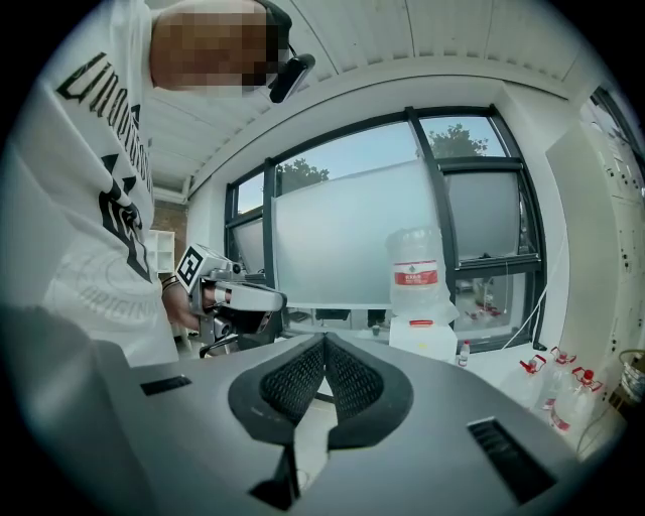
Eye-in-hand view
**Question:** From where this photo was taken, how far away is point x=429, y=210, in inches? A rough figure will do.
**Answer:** The camera is 41 inches from point x=429, y=210.

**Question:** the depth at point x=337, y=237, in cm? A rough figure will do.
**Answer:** Close to 139 centimetres.

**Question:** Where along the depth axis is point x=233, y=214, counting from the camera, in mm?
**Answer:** Around 2168 millimetres.

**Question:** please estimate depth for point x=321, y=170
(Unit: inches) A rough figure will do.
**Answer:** The camera is 59 inches from point x=321, y=170.

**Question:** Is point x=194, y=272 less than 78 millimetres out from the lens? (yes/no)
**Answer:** no

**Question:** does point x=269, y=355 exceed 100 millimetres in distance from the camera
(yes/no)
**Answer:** no

